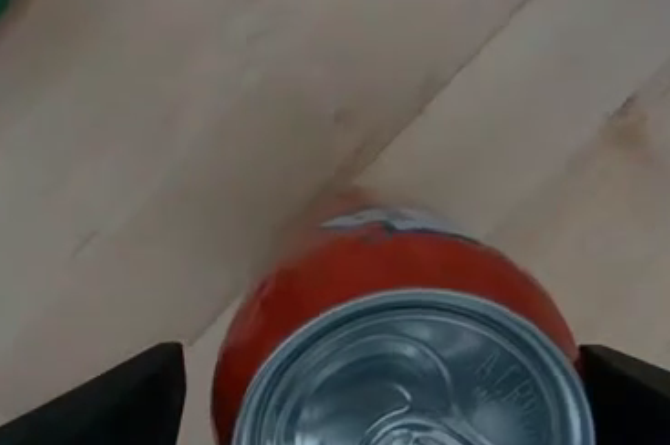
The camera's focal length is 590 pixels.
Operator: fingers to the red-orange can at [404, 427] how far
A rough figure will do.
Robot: About 0.02 metres
